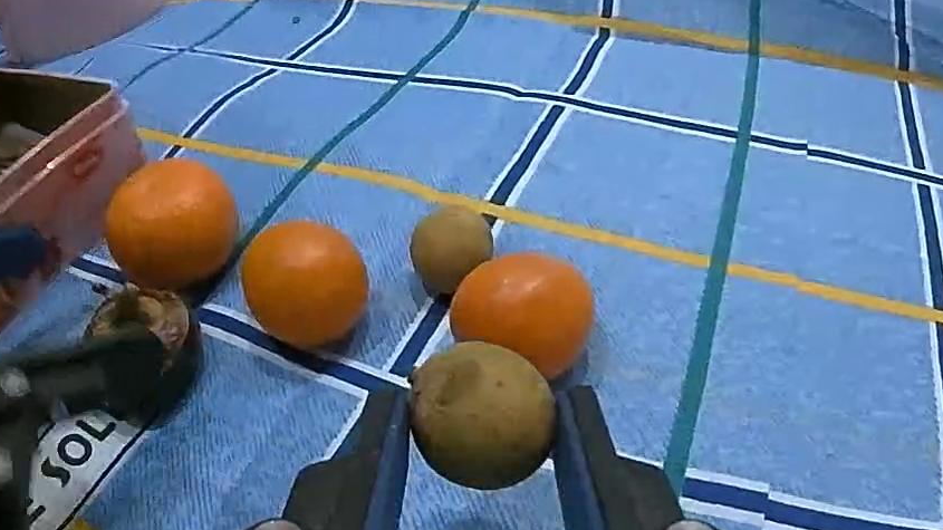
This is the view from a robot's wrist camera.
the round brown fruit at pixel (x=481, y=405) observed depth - 110 millimetres
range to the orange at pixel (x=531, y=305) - 165 millimetres
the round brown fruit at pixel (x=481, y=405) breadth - 24 millimetres
